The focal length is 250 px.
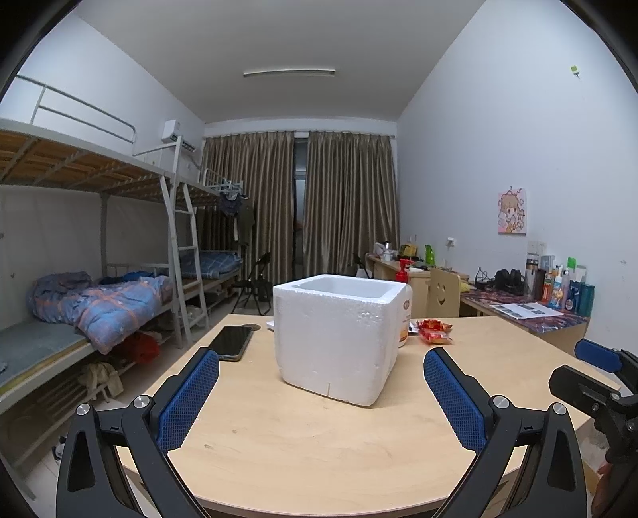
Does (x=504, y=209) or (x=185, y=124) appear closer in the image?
(x=504, y=209)

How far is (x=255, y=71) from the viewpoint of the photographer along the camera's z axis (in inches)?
86.12

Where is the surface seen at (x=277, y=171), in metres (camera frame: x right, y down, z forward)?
(-0.683, -1.680, 3.619)

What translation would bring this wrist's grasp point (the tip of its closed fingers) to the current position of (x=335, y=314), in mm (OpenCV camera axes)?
(20, 14, 186)

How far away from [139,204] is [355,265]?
118.74 inches

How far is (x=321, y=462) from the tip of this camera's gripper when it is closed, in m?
0.19

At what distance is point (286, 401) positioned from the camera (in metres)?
0.33

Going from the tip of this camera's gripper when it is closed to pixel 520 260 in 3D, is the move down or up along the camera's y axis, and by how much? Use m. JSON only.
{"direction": "up", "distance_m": 0.140}

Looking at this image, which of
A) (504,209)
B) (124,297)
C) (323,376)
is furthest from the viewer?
(504,209)

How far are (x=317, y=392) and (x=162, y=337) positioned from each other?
2.03 meters

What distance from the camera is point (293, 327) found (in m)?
0.35

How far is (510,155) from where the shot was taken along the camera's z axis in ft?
3.75

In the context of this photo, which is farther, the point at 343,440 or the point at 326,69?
the point at 326,69

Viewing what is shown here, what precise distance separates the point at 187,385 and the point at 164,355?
208.4cm

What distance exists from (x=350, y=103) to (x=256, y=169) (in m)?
1.84

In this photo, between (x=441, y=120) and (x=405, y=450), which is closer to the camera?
(x=405, y=450)

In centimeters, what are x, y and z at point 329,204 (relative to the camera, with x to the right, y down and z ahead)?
(14.3, -111.9, 366.2)

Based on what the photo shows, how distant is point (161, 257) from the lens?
2819mm

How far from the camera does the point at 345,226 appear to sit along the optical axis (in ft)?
12.24

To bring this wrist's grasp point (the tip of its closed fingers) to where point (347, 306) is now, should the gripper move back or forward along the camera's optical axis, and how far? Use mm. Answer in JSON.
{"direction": "forward", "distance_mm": 178}

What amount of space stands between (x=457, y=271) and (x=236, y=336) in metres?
2.07

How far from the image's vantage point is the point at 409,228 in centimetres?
328.3

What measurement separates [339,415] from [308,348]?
0.357 ft

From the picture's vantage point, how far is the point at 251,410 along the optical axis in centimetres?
30.0

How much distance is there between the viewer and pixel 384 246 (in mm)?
3190

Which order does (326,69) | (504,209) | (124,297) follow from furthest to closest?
(326,69) → (504,209) → (124,297)

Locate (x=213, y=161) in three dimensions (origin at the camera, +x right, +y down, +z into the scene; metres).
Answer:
(-1.820, -1.972, 3.577)
